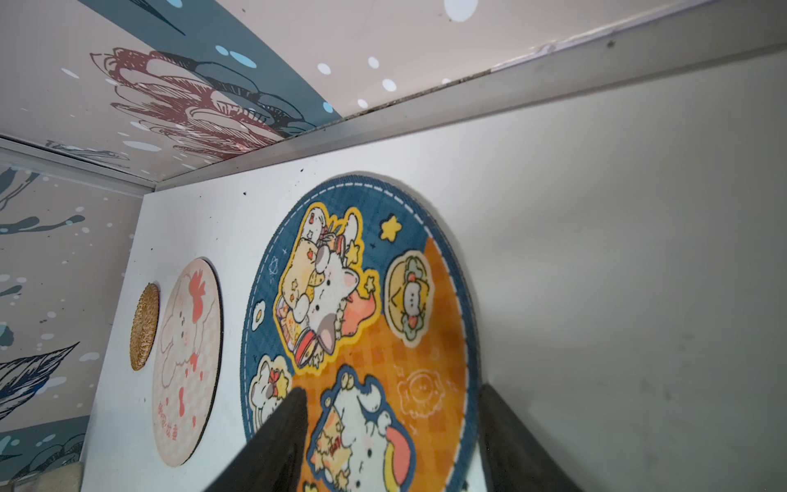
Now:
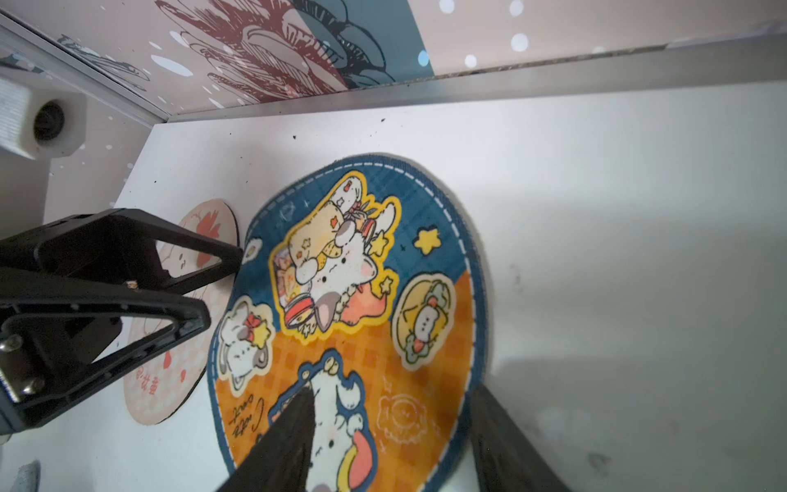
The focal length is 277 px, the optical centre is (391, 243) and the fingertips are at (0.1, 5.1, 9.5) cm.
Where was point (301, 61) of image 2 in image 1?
[239, 125]
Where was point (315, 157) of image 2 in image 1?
[279, 208]
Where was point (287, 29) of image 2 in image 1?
[218, 105]
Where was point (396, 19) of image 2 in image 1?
[294, 84]
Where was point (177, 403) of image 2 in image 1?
[193, 445]
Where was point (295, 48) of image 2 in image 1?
[230, 116]
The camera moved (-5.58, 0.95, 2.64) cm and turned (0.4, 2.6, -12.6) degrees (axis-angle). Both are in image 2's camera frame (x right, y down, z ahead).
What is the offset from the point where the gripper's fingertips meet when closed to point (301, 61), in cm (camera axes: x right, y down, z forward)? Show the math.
Same point in image 1: (239, 125)
Lens distortion: small
Without the rotation = (239, 125) rotated by (-0.4, -2.6, 12.6) degrees = (253, 92)
Shift in x = 253 - 301 = -48 px
Pixels from centre = 253 - 391 = -138 px
Depth = (focal length * move right - pixels from centre * move ahead) / shift = (277 * (-5.58) - (-138) * 2.64) / (-48) = (-1545.66 - (-364.32)) / (-48) = -1181.34 / (-48) = 24.6 cm
Right of the camera ≈ -8.0 cm
Down from the camera ≈ -15.1 cm
From the fingertips = (right, down, depth) - fingertips = (-8.0, -15.1, 24.6) - (0.1, 5.1, 9.5) = (-8.1, -20.2, 15.1) cm
Between the fingers? no
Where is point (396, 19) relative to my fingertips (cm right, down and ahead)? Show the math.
Same point in image 1: (294, 84)
Lens distortion: small
Without the rotation = (294, 84) rotated by (-0.4, -2.6, 12.6) degrees = (318, 65)
Shift in x = 318 - 396 = -78 px
Pixels from centre = 318 - 391 = -73 px
Depth = (focal length * move right - pixels from centre * move ahead) / shift = (277 * (-5.58) - (-73) * 2.64) / (-78) = (-1545.66 - (-192.72)) / (-78) = -1352.94 / (-78) = 17.3 cm
Right of the camera ≈ 0.3 cm
Down from the camera ≈ -13.0 cm
From the fingertips = (right, down, depth) - fingertips = (0.3, -13.0, 17.3) - (0.1, 5.1, 9.5) = (0.2, -18.1, 7.8) cm
Between the fingers? no
